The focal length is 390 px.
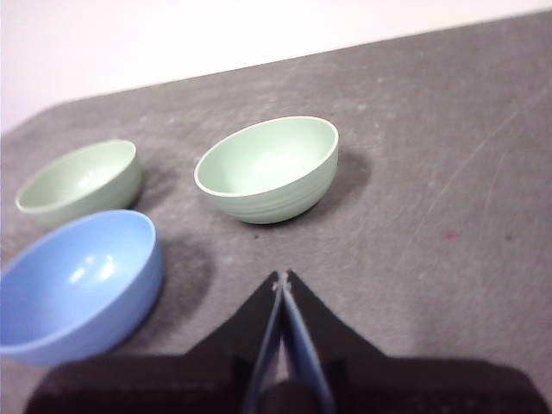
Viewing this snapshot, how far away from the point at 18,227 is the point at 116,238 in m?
0.245

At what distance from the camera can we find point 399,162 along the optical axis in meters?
0.383

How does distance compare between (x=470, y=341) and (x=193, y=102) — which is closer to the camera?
(x=470, y=341)

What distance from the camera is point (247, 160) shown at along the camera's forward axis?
0.423 meters

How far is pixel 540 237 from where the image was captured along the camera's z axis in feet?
0.878

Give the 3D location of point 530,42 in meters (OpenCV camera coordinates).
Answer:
(0.330, -0.217, 0.517)

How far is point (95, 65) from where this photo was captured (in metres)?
0.880

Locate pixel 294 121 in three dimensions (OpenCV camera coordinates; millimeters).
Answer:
(12, -87, 400)

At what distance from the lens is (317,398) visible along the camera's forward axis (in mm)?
80

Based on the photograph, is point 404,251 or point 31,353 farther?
point 404,251

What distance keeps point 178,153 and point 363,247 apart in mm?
342

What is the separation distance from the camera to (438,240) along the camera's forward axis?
290 mm

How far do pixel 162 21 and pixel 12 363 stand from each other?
0.676 metres

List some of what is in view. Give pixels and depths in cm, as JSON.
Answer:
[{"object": "blue bowl", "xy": [78, 285], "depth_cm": 34.9}]

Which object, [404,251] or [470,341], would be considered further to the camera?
[404,251]

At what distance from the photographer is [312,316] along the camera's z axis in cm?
9.8

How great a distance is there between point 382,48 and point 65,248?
566 millimetres

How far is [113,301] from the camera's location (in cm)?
25.3
